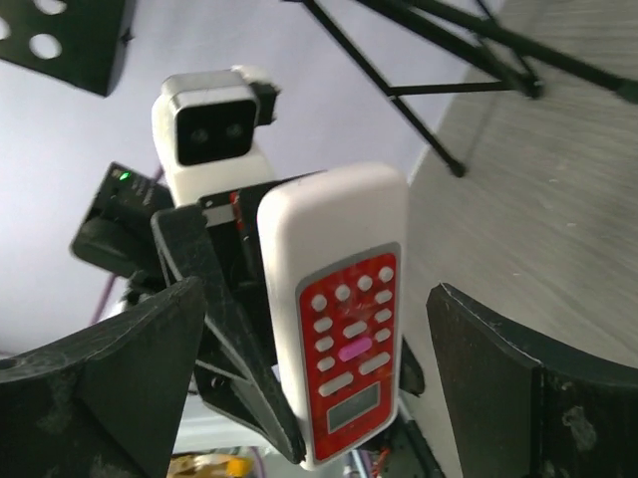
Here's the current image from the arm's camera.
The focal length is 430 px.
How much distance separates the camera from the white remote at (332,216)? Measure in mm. 132 mm.
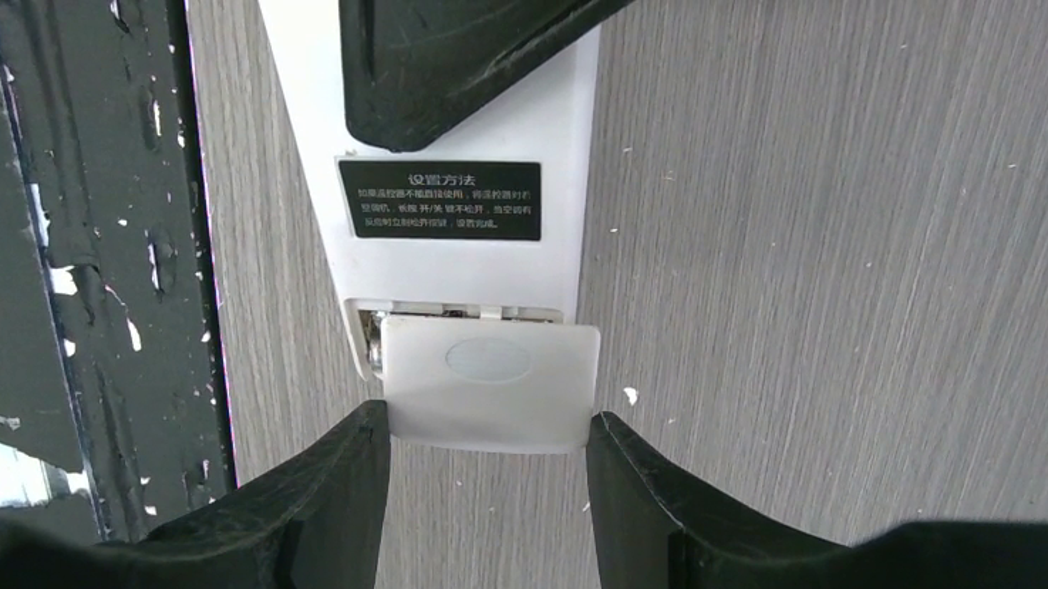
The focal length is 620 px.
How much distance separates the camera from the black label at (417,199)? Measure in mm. 114 mm.
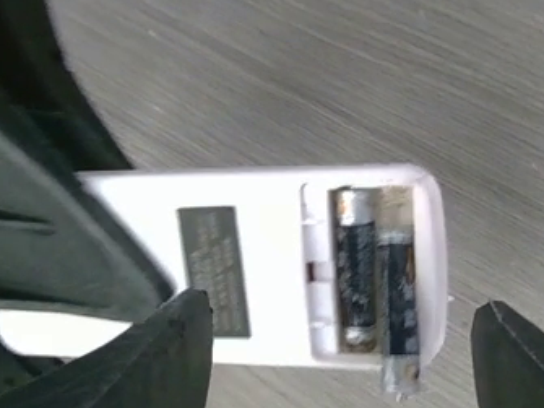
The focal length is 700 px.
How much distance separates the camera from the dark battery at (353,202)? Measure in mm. 176 mm.
